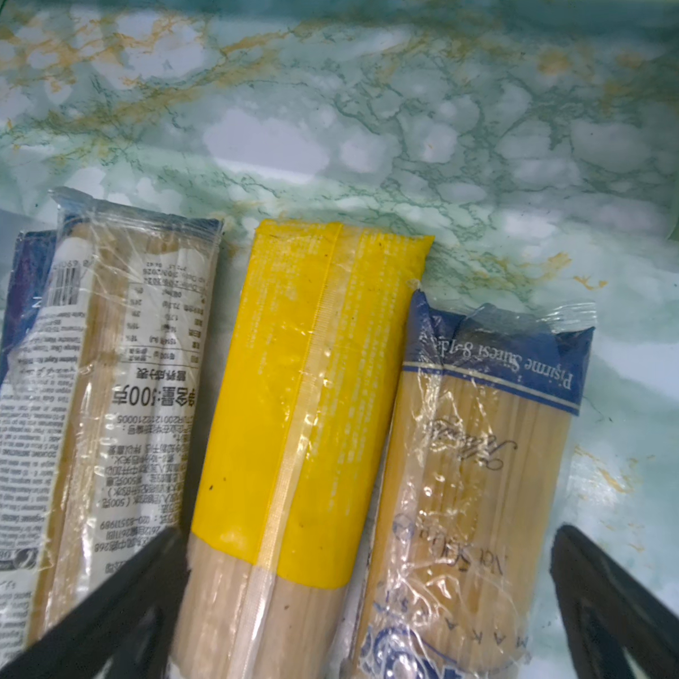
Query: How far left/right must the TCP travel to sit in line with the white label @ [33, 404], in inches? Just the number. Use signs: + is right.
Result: -5.2
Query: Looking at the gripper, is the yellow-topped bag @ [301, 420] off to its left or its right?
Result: left
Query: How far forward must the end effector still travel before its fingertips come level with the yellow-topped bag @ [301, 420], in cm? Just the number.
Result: 6.4
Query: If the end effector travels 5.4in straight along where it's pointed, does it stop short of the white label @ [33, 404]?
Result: No.
